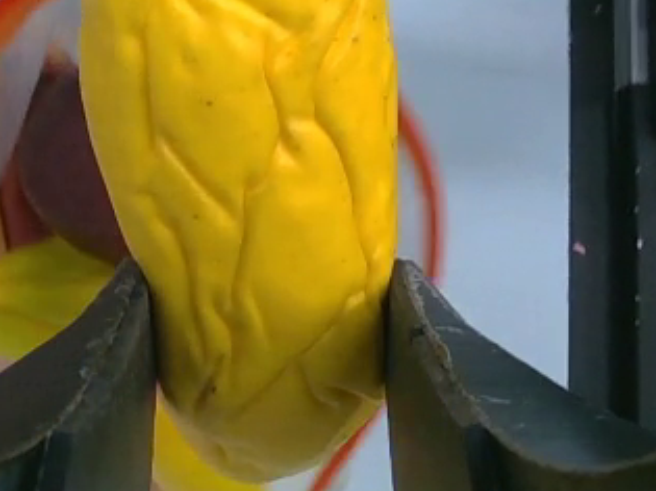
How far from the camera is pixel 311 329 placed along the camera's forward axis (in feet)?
0.419

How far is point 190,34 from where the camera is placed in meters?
0.114

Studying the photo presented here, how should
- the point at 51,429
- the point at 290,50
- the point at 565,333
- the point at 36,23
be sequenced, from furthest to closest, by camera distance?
the point at 565,333
the point at 36,23
the point at 290,50
the point at 51,429

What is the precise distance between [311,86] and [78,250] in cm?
23.9

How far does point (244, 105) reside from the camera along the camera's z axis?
0.116 m

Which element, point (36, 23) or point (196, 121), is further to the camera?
point (36, 23)

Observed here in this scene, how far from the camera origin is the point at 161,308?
127mm

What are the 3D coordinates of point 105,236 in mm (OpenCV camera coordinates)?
(-89, -5, 324)

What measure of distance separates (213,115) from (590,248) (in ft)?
1.354

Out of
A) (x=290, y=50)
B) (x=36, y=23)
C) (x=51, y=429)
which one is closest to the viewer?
(x=51, y=429)

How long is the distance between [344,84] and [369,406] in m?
0.054

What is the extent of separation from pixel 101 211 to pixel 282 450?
204 millimetres

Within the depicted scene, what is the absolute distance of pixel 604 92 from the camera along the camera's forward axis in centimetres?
50.7

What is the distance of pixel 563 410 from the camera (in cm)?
8.3

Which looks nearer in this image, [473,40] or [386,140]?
[386,140]

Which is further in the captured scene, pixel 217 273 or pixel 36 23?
pixel 36 23

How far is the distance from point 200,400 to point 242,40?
0.053m

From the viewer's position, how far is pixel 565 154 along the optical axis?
0.486m

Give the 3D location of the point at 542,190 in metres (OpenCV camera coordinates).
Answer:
(0.124, -0.033, 0.478)

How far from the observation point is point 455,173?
46.6 centimetres

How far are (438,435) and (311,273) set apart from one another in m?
0.053

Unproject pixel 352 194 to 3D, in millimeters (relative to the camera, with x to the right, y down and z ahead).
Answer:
(4, -8, 126)

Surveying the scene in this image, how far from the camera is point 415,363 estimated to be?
9.8 centimetres
